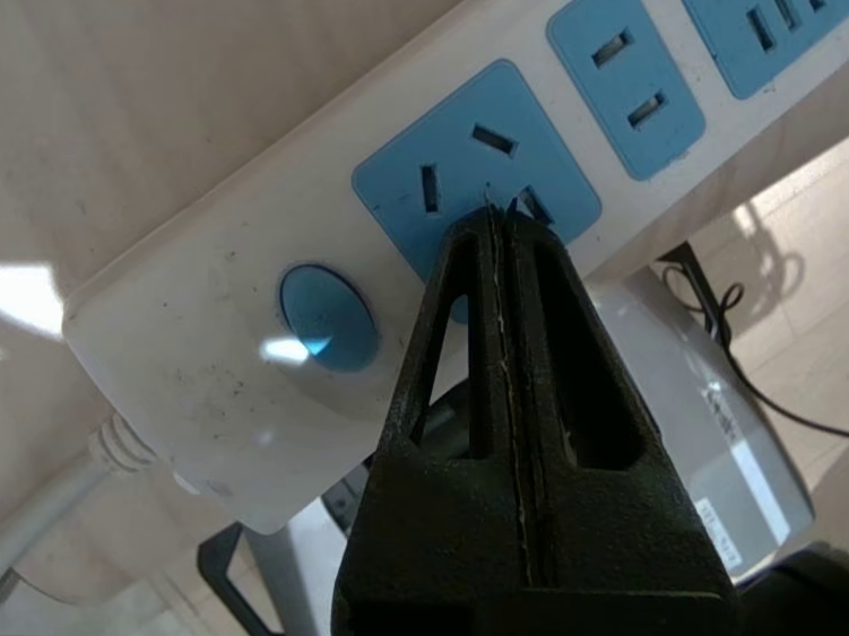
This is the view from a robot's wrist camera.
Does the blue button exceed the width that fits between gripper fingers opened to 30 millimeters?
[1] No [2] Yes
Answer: [1] No
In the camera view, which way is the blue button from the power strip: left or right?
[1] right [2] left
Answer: [2] left
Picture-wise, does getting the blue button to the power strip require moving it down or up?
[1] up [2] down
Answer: [1] up
